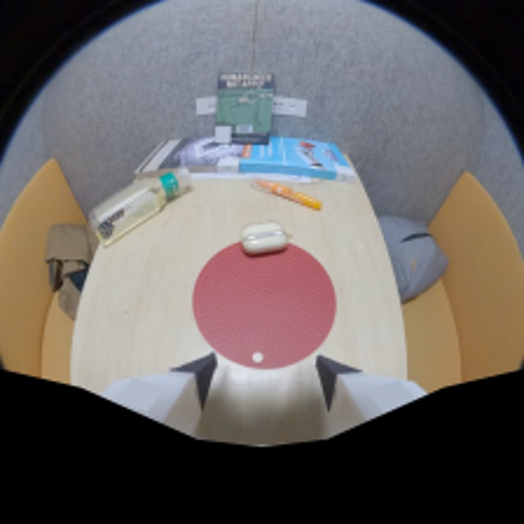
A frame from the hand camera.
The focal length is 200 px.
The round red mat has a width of 7 in.
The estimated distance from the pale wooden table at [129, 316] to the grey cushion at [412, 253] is 26 in.
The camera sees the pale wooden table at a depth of 8 in.
